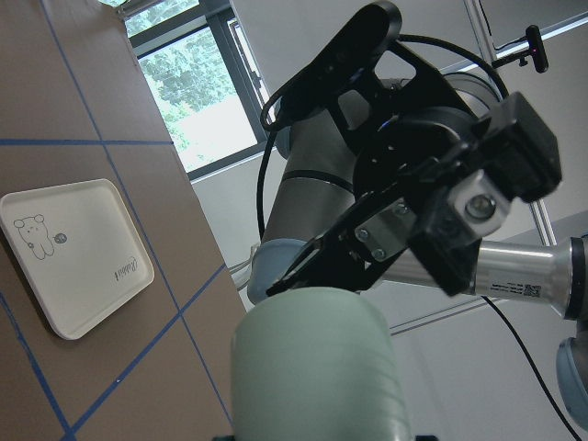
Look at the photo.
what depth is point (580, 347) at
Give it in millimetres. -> 515 millimetres
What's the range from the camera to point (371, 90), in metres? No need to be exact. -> 0.28 metres
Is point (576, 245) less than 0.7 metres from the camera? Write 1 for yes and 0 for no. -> 1
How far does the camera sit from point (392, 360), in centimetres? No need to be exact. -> 16 centimetres
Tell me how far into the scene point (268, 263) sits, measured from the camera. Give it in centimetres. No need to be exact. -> 32 centimetres
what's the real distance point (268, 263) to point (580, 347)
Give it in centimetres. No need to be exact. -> 43 centimetres
